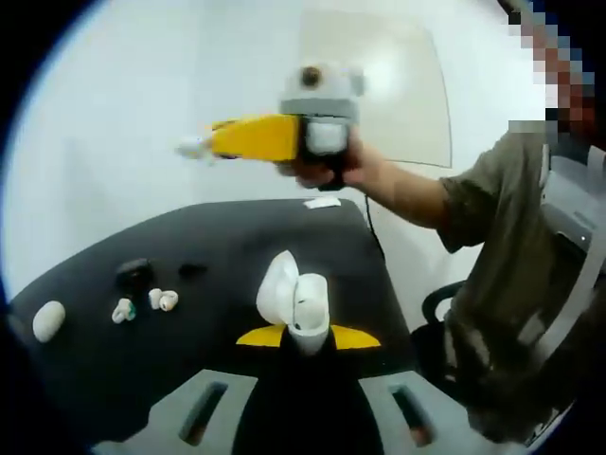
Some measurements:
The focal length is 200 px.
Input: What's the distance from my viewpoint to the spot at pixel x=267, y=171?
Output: 71.3 cm
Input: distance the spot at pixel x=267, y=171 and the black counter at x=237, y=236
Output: 45.2 cm
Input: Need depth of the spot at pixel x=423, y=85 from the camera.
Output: 52.7 cm
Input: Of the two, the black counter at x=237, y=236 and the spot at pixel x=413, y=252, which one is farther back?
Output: the spot at pixel x=413, y=252
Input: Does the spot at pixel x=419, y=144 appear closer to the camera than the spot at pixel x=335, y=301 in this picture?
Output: no
